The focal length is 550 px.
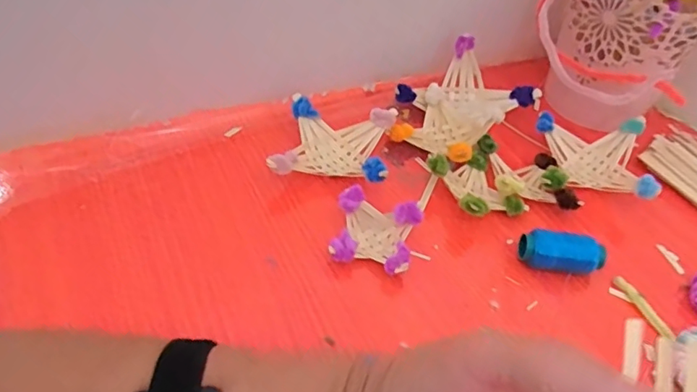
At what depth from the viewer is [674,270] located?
39.4 centimetres

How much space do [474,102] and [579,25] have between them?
4.16 inches

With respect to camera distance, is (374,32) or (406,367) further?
(374,32)

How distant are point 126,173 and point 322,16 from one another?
0.633 ft

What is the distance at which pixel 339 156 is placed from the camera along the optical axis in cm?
43.9

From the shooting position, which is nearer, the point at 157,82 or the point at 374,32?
the point at 157,82

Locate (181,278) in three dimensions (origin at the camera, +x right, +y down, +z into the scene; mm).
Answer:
(-105, 52, 345)

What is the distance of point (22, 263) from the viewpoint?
34.3 cm

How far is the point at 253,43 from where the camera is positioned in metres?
0.410

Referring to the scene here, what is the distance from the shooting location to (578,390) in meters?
0.173

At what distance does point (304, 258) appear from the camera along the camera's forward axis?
1.213 ft

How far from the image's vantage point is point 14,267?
13.35 inches

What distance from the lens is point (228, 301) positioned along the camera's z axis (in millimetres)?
338

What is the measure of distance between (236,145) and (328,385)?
0.267m

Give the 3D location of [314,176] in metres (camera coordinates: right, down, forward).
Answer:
(-0.027, -0.015, 0.424)

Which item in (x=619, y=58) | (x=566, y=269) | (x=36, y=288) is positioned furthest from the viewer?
(x=619, y=58)

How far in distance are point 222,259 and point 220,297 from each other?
0.030 metres

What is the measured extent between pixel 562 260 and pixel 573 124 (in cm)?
20.7

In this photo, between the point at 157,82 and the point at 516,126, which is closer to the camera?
the point at 157,82

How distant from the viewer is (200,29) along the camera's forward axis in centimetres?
38.2

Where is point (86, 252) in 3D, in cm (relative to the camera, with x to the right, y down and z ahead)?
(-16.7, 3.6, 34.9)

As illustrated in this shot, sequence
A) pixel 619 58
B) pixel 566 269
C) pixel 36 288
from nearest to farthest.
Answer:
pixel 36 288 → pixel 566 269 → pixel 619 58

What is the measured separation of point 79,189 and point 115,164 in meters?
0.034
